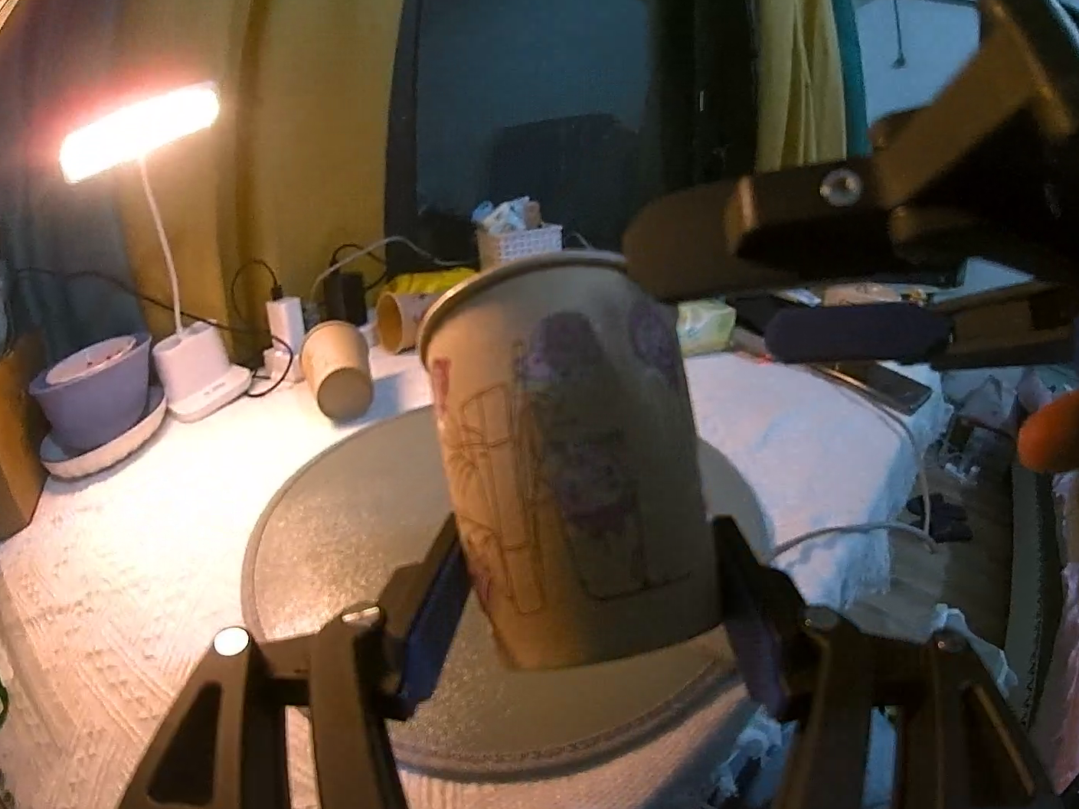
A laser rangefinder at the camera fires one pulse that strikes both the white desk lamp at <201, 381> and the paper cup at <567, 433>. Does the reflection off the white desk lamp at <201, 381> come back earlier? no
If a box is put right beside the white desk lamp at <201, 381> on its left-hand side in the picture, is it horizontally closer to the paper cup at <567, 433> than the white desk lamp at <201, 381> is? no
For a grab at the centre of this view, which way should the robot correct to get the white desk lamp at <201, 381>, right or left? left
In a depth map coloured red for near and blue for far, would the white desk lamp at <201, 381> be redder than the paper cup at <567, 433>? no
